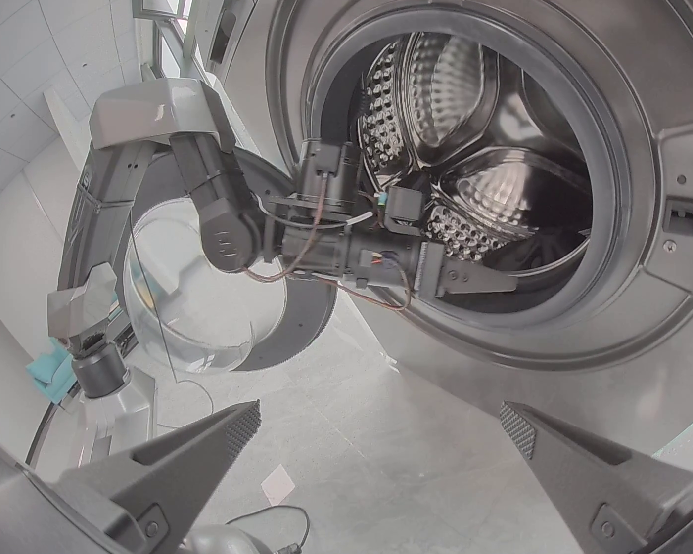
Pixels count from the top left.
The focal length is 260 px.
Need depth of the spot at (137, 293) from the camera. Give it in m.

0.416m.

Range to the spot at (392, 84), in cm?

43.3cm.

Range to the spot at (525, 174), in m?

0.370m.

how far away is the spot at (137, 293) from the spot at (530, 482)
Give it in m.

0.785m.

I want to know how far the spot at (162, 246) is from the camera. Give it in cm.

36.2cm.

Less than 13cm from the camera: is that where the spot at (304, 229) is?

No.

